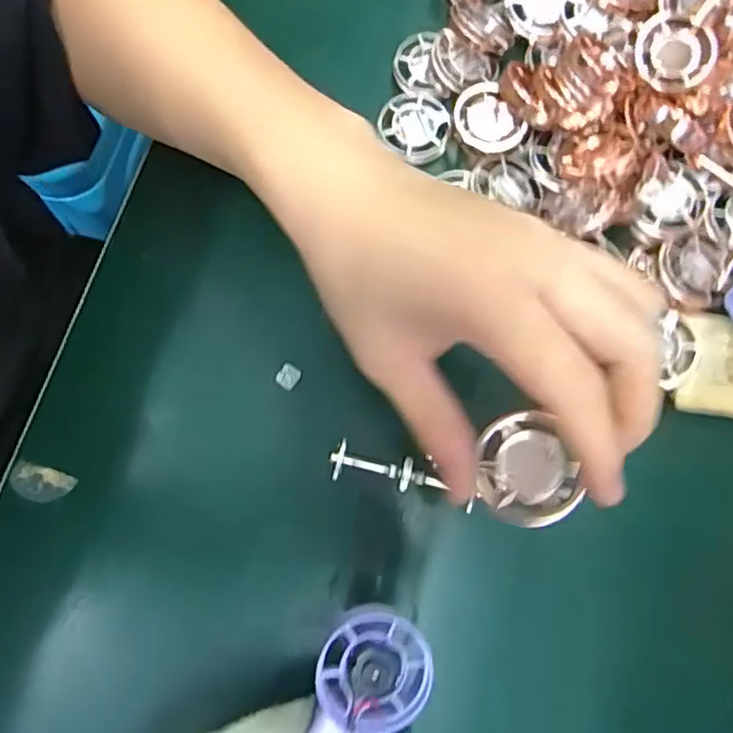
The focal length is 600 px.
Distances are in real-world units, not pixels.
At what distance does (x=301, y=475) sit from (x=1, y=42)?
0.25 meters

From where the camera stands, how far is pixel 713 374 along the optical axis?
0.29 m

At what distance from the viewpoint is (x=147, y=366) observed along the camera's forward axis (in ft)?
1.09

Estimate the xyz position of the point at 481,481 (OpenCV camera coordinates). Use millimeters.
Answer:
(41, 41, 214)

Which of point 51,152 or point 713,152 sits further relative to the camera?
point 51,152

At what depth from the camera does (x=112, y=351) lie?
1.071ft

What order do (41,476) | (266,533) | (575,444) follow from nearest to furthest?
(575,444), (41,476), (266,533)

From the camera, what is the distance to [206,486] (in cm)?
33.8

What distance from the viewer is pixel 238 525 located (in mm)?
330

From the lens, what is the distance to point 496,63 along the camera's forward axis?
0.34 m

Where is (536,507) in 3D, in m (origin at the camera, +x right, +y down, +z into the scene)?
(0.058, 0.048, 0.206)

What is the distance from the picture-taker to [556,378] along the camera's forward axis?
0.18 metres

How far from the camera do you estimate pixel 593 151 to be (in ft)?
1.04

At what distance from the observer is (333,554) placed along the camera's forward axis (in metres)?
0.33

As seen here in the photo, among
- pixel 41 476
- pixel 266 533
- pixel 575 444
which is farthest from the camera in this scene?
pixel 266 533

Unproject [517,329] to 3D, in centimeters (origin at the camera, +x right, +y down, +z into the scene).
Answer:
(4.5, -1.1, 17.9)

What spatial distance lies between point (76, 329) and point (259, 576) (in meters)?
0.16

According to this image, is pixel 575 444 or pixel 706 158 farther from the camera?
pixel 706 158

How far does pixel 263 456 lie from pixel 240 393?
3.8 cm

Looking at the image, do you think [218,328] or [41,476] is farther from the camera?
[218,328]

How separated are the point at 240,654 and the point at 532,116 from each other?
309 mm

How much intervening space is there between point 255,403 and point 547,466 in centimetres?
18.3

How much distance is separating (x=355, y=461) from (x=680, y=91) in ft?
0.81
